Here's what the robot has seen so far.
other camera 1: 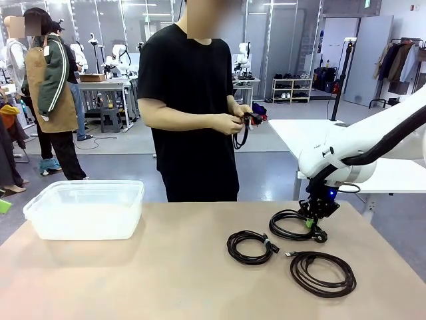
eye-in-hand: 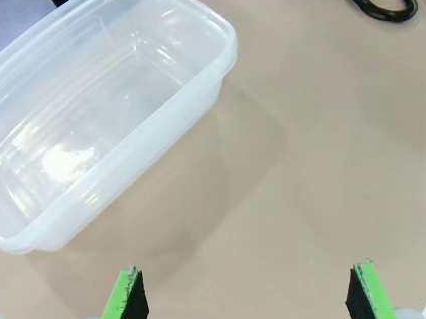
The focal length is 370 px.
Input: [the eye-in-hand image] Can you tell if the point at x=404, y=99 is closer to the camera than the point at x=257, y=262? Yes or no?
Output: No.
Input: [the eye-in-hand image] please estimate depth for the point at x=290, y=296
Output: 0.377 metres.
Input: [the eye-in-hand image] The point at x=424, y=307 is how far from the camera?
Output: 0.366 metres.
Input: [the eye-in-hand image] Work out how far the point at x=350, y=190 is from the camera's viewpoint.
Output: 0.428 metres.
